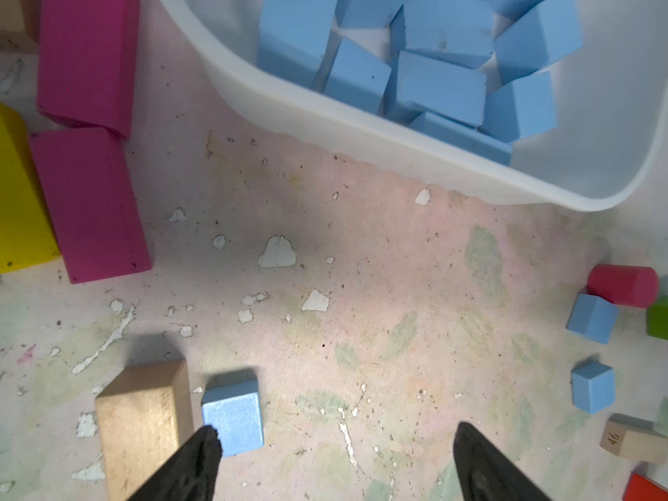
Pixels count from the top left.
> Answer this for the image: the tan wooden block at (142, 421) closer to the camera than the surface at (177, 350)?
yes
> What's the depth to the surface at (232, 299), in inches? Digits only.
6.0
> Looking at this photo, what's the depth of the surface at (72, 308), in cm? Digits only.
13.2
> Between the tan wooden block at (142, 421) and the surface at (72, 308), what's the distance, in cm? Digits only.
6.1
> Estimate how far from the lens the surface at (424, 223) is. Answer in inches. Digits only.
7.3
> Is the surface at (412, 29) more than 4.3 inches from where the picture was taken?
yes
